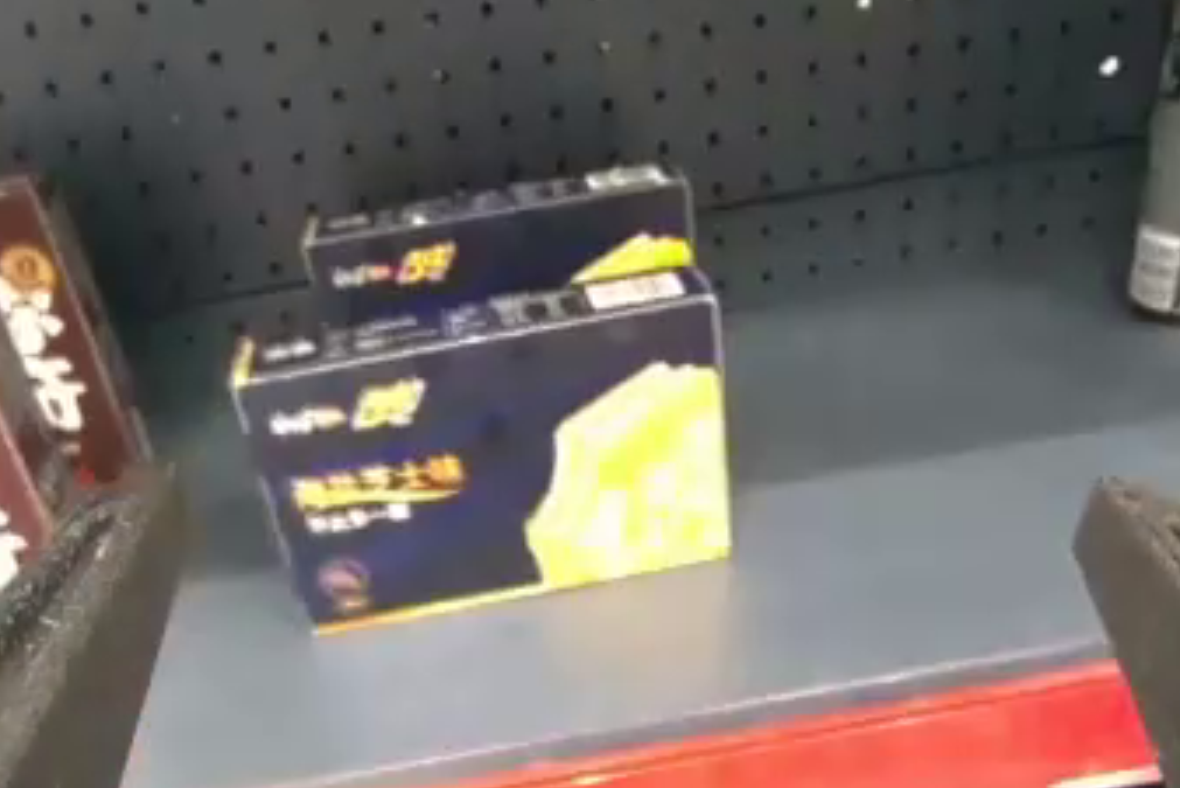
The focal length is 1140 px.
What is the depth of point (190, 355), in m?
0.564
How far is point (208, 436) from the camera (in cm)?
52.4
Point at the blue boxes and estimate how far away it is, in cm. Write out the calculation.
Location: (512, 404)
Opposite edges: (265, 490), (724, 410)
Size in pixels = sqrt((724 - 265)**2 + (490 - 410)**2) = 466 px
Physical size ~ 15.3 cm
Distance = focal length * physical size / size in pixels = 1140 * 15.3 / 466 = 37.4 cm
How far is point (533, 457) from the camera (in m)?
0.376
